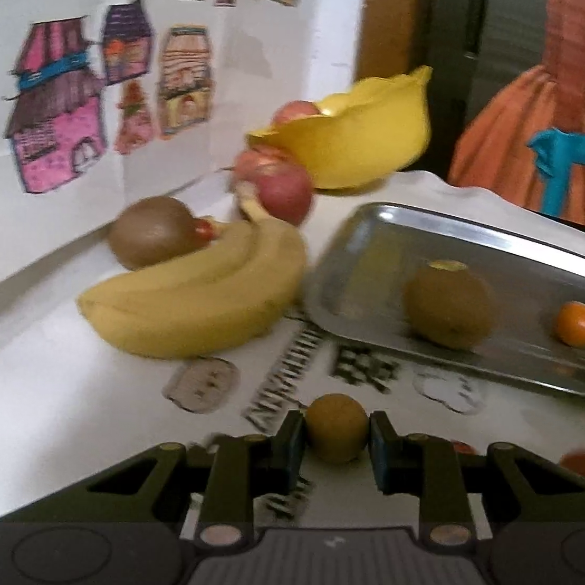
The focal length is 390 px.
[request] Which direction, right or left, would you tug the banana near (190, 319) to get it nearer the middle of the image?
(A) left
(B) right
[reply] B
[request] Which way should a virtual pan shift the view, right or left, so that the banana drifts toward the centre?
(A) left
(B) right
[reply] A
